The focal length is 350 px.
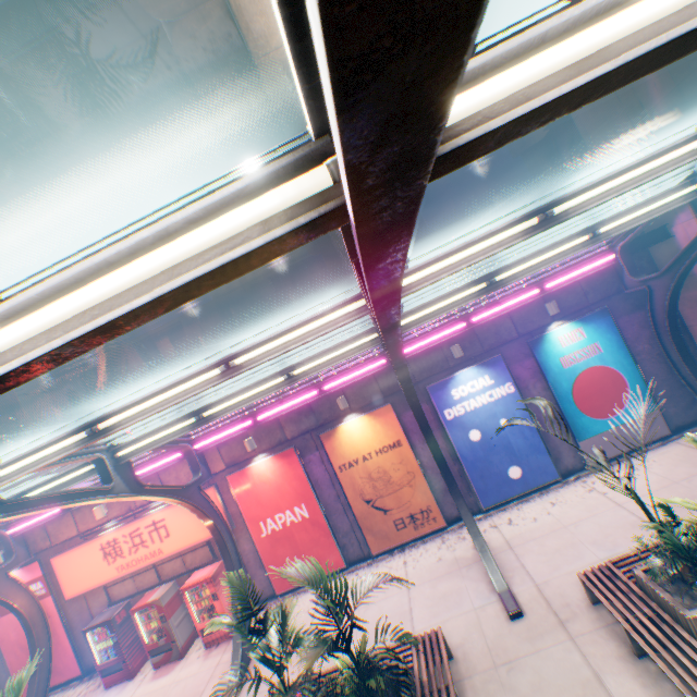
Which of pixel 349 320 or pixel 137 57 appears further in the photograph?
pixel 137 57

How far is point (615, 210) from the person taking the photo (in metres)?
11.6

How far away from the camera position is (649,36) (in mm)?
1286

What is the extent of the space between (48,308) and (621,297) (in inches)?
548

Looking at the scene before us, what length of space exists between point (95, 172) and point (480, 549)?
53.3ft

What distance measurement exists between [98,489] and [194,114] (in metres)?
11.0

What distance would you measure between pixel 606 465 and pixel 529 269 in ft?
13.5

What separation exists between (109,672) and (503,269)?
17.1m

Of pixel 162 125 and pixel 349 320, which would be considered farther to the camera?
pixel 162 125

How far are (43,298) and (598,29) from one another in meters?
2.37

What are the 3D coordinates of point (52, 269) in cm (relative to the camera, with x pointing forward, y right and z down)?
(1255, -1065, -284)

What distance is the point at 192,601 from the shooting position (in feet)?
37.0

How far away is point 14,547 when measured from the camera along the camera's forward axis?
11.7 metres

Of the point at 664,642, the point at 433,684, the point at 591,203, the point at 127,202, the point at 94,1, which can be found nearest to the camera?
the point at 591,203

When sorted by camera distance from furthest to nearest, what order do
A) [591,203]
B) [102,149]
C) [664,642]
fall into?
[102,149], [664,642], [591,203]

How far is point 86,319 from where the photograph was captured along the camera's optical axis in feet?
4.84

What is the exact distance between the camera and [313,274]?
33094 mm

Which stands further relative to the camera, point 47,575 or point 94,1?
point 47,575

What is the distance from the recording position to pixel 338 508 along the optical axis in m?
11.8

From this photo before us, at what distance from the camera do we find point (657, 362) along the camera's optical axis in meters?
11.0

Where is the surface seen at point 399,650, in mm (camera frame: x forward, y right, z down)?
(7027, 1021, 6094)

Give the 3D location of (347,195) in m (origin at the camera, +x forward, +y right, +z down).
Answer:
(1.07, 0.00, -0.47)

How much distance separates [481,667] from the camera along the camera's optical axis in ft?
21.6
